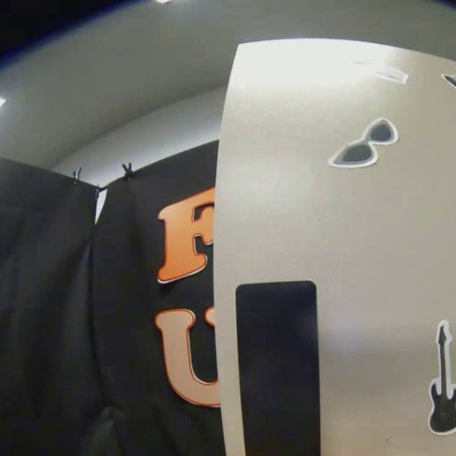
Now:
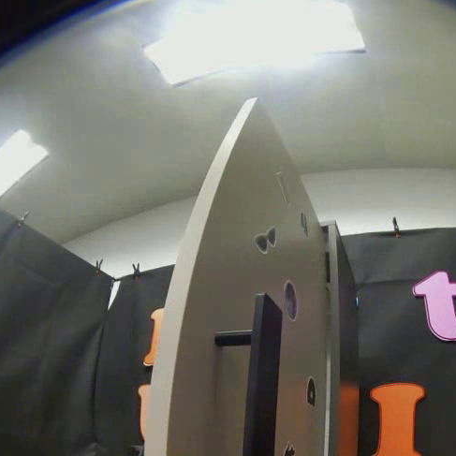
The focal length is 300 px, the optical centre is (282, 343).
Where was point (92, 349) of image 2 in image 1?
[81, 277]
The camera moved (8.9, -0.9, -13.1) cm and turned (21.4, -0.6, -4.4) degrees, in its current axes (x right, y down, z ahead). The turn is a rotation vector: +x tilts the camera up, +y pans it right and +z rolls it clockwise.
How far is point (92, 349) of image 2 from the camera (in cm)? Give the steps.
Same point in image 1: (81, 277)
Lens distortion: too large to triangulate
Depth by eye ≈ 80.9 cm
